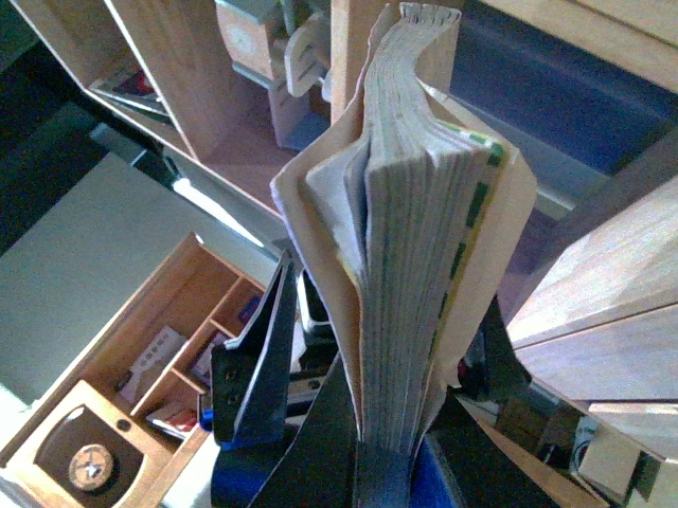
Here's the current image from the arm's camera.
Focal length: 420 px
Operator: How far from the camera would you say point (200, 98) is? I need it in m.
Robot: 0.71 m
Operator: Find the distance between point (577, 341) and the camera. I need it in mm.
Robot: 502 mm
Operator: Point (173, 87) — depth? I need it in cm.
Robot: 65 cm
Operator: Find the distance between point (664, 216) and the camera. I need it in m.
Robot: 0.42 m
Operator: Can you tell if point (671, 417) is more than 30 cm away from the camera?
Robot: yes
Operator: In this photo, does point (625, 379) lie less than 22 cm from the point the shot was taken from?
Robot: no
